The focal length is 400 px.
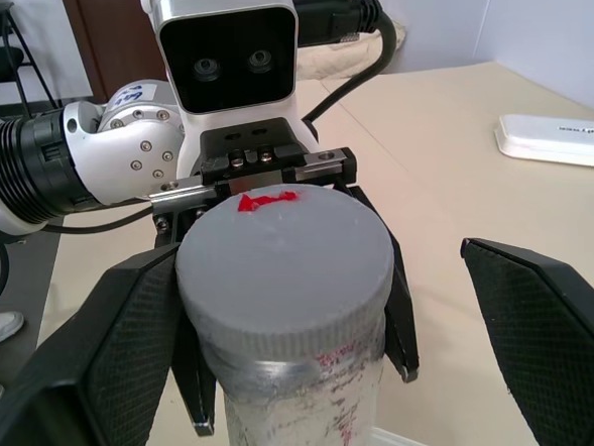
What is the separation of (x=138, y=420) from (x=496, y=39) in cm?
96.9

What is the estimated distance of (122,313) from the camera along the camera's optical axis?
6.5cm

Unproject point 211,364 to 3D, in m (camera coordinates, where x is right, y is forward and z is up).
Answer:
(-0.019, 0.091, -0.032)

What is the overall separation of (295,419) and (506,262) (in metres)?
0.057

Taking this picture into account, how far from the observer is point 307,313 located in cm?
7.6

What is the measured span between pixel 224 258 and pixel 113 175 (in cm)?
15.5

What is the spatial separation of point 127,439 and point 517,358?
0.073 metres

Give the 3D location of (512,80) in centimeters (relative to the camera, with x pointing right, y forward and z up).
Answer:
(41.2, 76.1, 27.3)

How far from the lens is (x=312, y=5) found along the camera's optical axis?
13.4 centimetres

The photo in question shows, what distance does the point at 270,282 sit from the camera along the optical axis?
0.082 m

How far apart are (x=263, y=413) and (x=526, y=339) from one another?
0.057 m

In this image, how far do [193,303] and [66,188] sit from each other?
0.570ft

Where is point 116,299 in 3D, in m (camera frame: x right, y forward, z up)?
(-0.030, 0.067, -0.013)

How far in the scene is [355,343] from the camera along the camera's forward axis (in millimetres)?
84

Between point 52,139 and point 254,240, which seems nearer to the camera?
point 254,240

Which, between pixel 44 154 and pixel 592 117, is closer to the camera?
pixel 44 154

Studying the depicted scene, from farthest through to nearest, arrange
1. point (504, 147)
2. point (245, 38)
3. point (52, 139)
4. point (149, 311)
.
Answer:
point (504, 147), point (52, 139), point (245, 38), point (149, 311)

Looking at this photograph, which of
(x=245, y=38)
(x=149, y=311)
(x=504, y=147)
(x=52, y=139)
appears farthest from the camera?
(x=504, y=147)

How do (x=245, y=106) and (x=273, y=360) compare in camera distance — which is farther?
(x=245, y=106)

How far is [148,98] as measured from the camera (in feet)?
0.691

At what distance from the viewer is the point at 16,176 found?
0.209 metres

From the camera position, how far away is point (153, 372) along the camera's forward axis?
2.93 inches

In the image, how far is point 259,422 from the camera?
9.3cm
